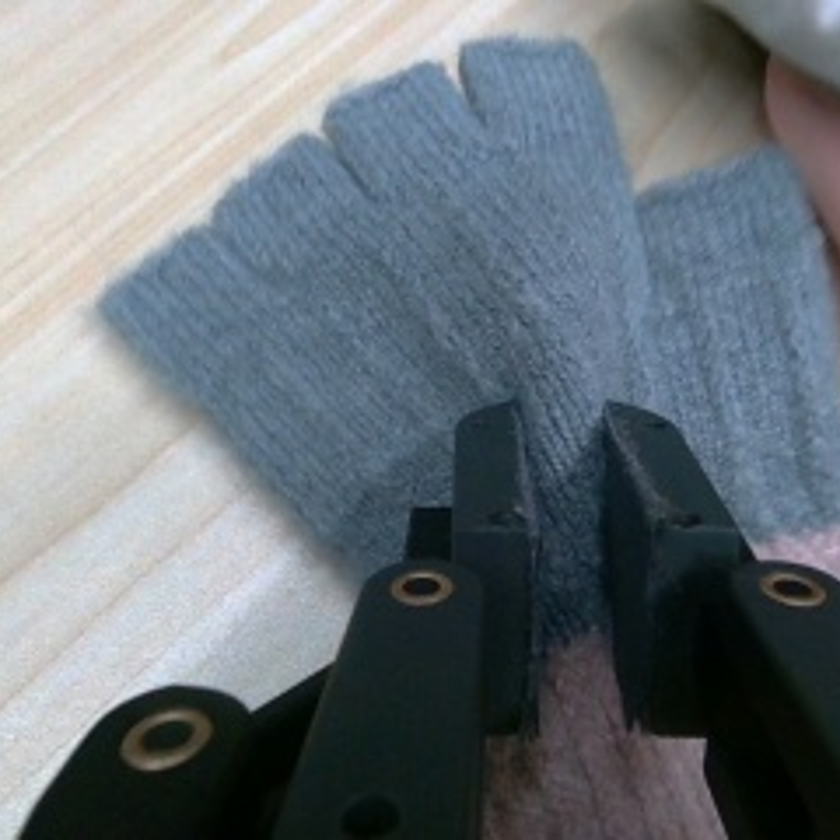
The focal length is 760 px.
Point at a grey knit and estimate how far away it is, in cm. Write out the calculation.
Pixel: (397, 278)
Endpoints: (295, 504), (634, 222)
Size in pixels = √((634 − 295)² + (504 − 222)²) = 441 px
Real size ≈ 6.9 cm
Depth = focal length × real size / size in pixels = 760 × 6.9 / 441 = 11.9 cm
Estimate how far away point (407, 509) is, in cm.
9.8
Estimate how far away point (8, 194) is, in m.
0.14
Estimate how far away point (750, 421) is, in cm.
10.4
